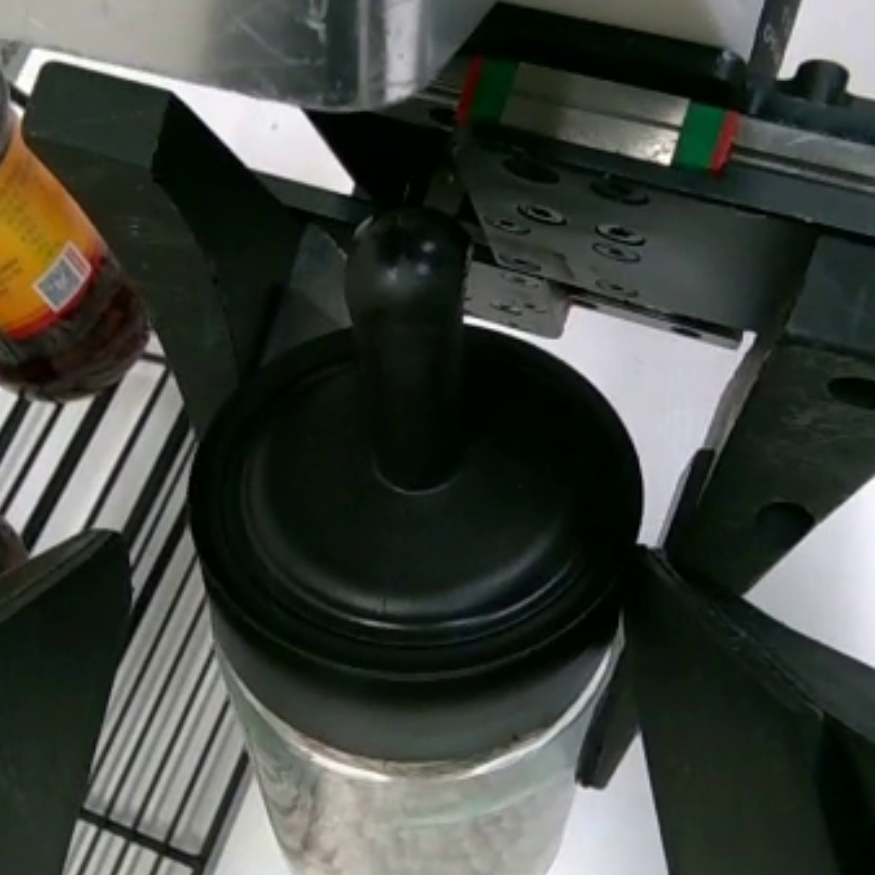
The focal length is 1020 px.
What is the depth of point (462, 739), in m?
0.13
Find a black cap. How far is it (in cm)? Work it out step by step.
Position in the image: (415, 500)
Endpoints: (274, 713), (553, 359)
Size in the image = √((553 − 274)² + (713 − 359)²) = 451 px
Real size ≈ 6.4 cm
Distance from the camera = focal length × real size / size in the image = 1020 × 6.4 / 451 = 14.5 cm
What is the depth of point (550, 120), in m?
0.11
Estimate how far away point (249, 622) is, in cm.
12.7
